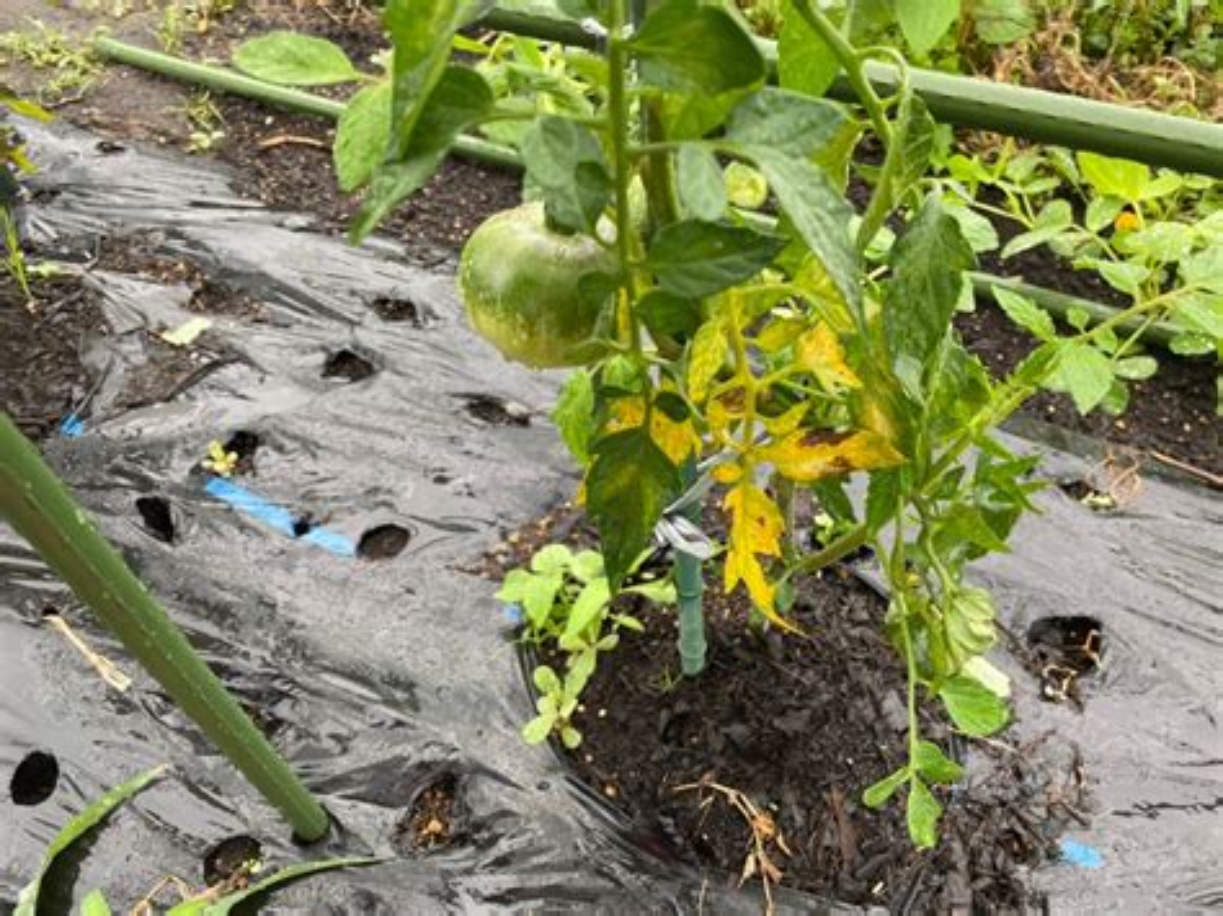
1. Looking at this photo, what's the depth of the green tomato fruit at (x=532, y=287)?
69.9 cm
2. The vertical green pole at (x=690, y=594) and the green leaf at (x=924, y=282): which of them is farther from the lens?
The vertical green pole
3. The point at (x=437, y=775) — depth?
100.1 cm
